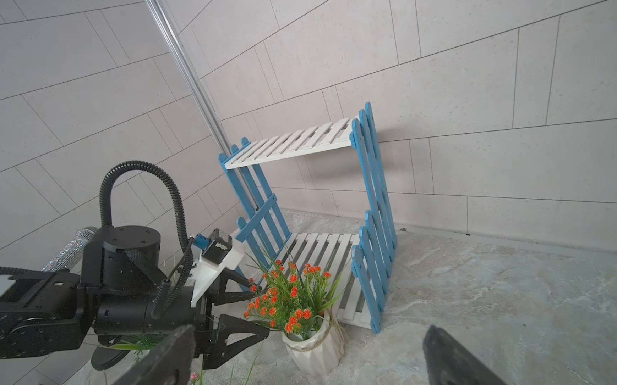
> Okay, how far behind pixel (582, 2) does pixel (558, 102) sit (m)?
0.050
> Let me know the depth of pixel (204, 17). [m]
0.665
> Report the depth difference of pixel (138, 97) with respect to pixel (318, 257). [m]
0.150
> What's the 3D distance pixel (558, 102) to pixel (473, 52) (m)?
0.133
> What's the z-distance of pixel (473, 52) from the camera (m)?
0.368
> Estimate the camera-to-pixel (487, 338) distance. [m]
0.331
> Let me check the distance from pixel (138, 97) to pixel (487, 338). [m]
0.980
